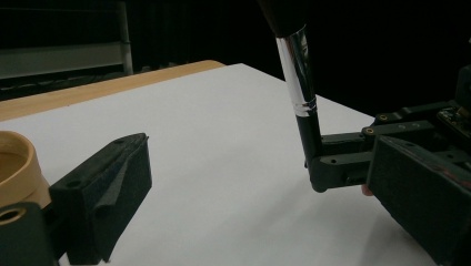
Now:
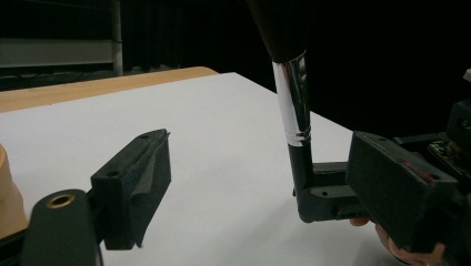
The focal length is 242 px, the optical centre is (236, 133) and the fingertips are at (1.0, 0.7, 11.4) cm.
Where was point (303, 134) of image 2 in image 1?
[309, 104]
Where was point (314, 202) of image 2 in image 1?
[324, 169]
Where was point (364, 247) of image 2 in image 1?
[380, 221]
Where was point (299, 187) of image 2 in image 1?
[309, 158]
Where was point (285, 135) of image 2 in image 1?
[293, 108]
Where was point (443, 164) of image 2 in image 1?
[452, 130]
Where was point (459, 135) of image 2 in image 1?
[467, 100]
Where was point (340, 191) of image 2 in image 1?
[349, 158]
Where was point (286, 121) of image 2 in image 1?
[292, 93]
